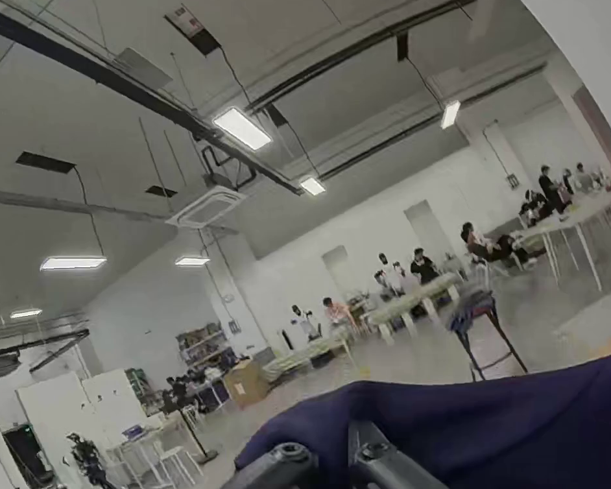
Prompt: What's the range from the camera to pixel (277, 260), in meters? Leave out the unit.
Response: 8.76

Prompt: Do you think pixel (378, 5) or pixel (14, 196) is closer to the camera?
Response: pixel (14, 196)

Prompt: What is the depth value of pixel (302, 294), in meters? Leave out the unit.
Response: 8.45

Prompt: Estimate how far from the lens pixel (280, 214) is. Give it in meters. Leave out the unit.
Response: 8.88

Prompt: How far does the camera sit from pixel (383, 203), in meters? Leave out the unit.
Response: 8.37

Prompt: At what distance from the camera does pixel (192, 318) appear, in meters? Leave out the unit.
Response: 8.68

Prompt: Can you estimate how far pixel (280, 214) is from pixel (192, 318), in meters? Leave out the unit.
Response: 3.35

